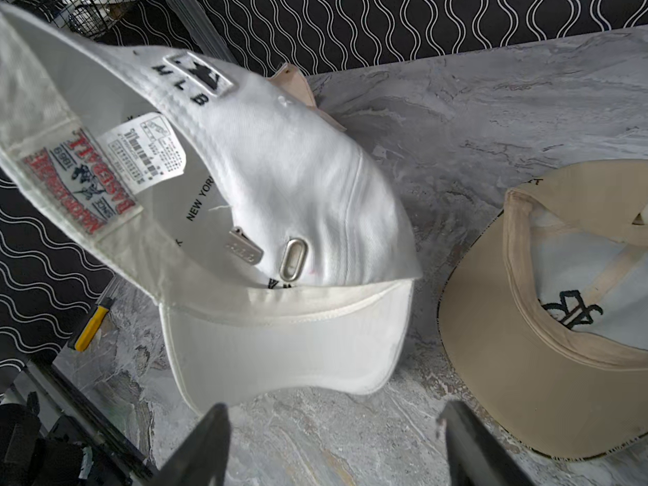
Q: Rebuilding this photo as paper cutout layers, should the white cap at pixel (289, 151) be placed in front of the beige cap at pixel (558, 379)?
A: yes
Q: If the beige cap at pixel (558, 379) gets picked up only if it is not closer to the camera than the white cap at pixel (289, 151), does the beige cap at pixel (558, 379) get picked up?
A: yes
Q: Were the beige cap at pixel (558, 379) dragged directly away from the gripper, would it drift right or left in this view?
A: right
